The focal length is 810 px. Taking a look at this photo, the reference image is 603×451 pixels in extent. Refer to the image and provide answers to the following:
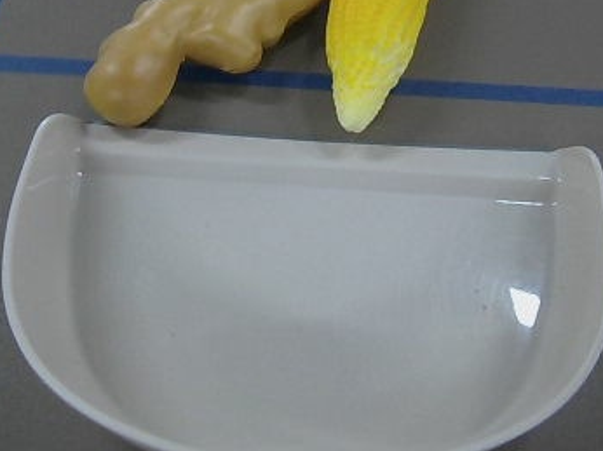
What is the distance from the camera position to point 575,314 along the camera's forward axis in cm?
30.5

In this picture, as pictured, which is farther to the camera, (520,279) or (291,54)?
(291,54)

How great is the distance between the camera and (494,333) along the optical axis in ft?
1.060

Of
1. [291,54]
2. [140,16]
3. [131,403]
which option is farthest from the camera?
[291,54]

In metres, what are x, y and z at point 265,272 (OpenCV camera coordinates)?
(-0.015, 0.020, 0.337)

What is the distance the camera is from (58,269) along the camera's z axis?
0.330 metres

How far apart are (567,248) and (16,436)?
228 mm

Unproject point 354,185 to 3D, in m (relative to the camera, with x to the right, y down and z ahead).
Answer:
(0.023, -0.018, 0.356)

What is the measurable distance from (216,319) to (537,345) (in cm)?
12.8

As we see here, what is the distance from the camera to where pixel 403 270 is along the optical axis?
0.337 m

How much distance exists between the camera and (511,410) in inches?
11.98

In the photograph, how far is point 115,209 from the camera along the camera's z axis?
1.148 feet

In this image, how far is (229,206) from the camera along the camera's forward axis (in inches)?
13.85

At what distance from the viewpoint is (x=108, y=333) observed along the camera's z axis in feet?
1.055

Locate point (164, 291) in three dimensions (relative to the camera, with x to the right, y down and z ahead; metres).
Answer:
(-0.056, 0.027, 0.332)

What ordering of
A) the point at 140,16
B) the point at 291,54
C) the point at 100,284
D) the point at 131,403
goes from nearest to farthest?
the point at 131,403, the point at 100,284, the point at 140,16, the point at 291,54

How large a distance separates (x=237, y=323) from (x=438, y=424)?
0.087 meters

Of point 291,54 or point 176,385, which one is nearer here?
point 176,385

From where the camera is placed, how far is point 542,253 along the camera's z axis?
341 millimetres

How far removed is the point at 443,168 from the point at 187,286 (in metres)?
0.124

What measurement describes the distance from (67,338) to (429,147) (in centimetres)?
17.7

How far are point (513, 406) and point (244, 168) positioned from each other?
152mm
